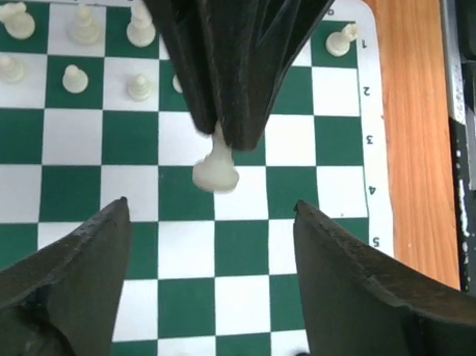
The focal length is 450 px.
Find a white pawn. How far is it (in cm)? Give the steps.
Pixel: (338, 43)
Opposite edges: (326, 50), (356, 33)
Apparent size = √((356 - 326)² + (50 - 33)²) = 34 px
Actual size ≈ 2.6 cm
Depth = focal length · actual size / apparent size = 450 · 2.6 / 34 = 34.4 cm
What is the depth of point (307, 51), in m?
0.333
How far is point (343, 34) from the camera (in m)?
0.319
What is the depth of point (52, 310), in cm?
7.3
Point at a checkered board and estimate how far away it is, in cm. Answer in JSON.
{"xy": [10, 157], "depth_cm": 28.4}
